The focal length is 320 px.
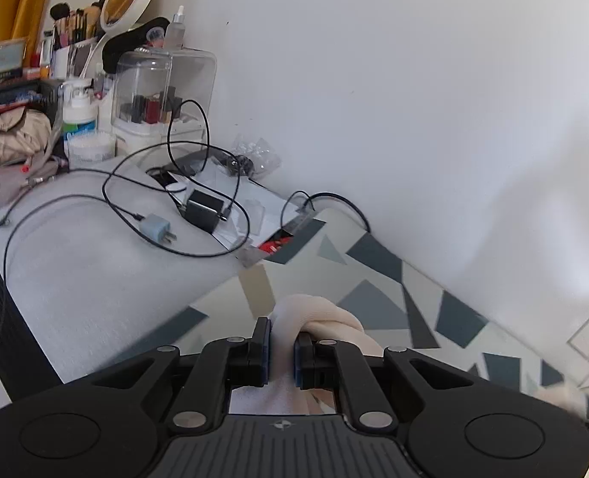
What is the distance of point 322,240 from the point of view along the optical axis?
1.747 ft

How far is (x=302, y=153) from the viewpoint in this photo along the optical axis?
587 millimetres

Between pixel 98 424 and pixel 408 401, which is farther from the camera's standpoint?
pixel 408 401

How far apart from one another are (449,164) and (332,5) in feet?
1.105

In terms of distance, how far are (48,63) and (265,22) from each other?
668 mm

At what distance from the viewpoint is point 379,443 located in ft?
0.167

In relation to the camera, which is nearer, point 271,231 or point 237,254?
point 237,254

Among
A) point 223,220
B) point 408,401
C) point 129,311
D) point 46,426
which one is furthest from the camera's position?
point 223,220

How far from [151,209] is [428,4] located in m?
0.543

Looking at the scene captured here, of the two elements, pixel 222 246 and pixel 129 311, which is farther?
pixel 222 246

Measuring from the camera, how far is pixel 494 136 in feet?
1.319

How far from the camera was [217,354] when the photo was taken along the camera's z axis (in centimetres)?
8.8

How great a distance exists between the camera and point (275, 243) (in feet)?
1.690

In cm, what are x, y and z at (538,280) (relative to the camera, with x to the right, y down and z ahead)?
(42.7, 6.7, 43.1)

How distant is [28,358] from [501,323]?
0.708m

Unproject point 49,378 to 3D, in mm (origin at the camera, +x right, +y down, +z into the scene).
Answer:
(-226, 128, 207)

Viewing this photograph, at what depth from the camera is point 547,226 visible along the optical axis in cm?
39.8

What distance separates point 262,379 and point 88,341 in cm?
25.2

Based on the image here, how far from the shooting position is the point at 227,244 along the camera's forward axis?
0.467 metres

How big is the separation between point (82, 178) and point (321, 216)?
1.414 ft

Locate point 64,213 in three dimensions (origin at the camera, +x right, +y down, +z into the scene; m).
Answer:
(-0.330, -0.040, 0.370)

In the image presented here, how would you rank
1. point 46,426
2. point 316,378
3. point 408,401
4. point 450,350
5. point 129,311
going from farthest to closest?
point 450,350
point 129,311
point 316,378
point 408,401
point 46,426

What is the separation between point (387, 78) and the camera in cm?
45.4
